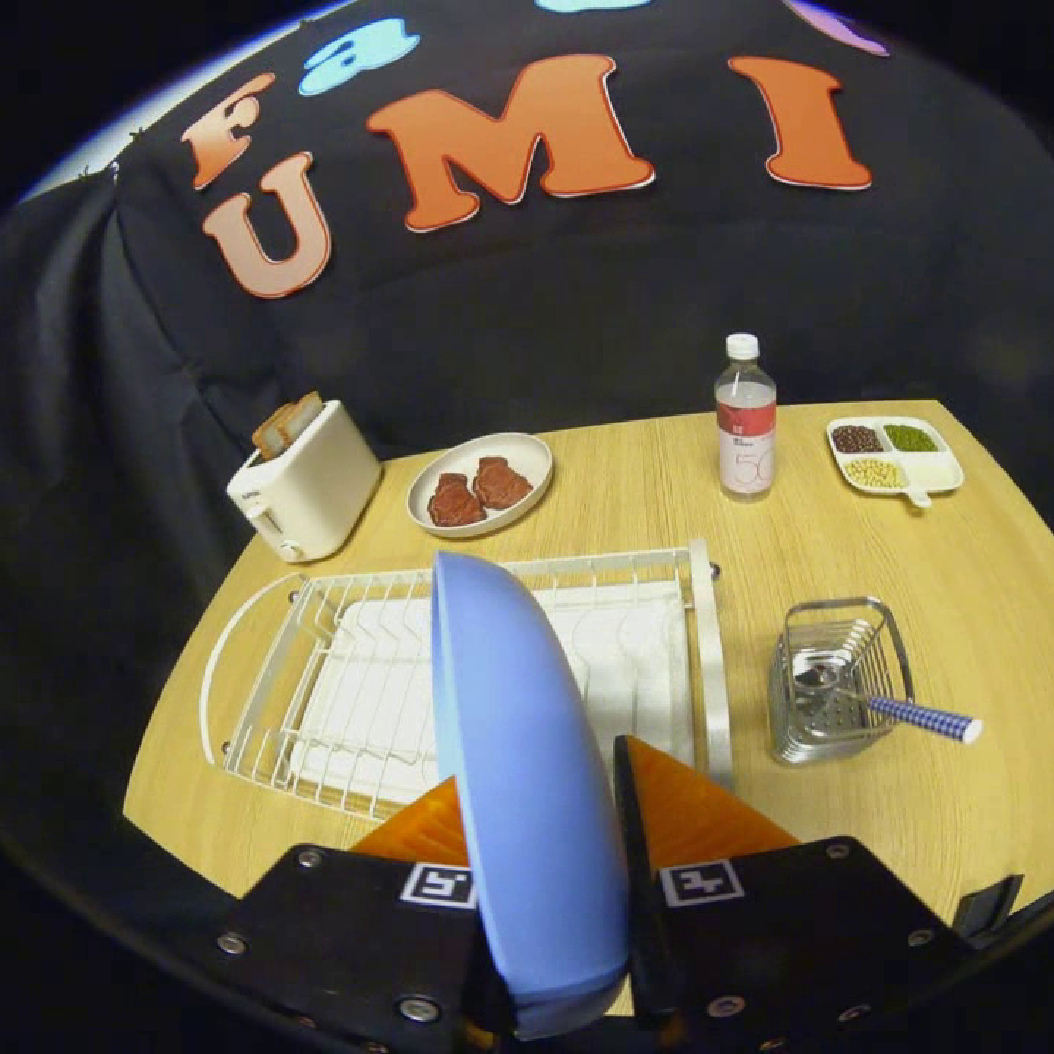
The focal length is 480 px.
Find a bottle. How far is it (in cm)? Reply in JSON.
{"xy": [741, 390], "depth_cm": 38.8}
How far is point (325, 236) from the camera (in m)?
0.504
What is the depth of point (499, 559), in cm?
50.6
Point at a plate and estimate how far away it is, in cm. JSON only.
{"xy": [520, 448], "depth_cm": 63.0}
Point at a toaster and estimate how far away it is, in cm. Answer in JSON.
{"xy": [299, 492], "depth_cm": 49.5}
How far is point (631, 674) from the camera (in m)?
0.354
